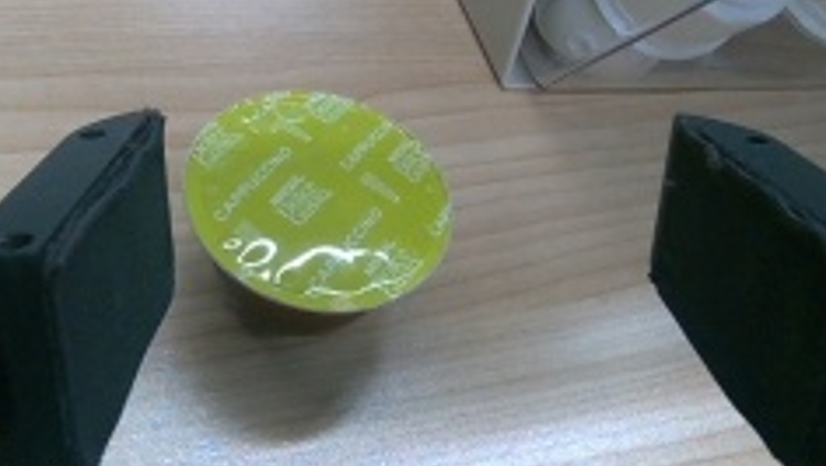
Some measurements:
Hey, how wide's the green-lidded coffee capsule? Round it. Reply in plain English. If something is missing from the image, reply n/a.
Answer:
About 5 cm.
